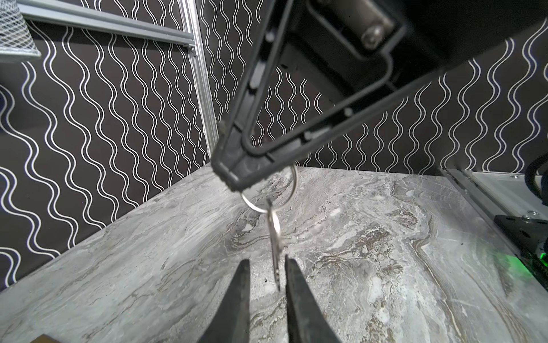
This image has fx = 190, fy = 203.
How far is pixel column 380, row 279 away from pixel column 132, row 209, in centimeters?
57.2 centimeters
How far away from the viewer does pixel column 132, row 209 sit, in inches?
20.0 inches
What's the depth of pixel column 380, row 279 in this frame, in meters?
0.256 meters
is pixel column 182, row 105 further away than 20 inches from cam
yes
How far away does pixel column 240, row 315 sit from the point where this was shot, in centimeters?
6.3 centimeters
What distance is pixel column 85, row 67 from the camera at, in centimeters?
41.7 centimeters
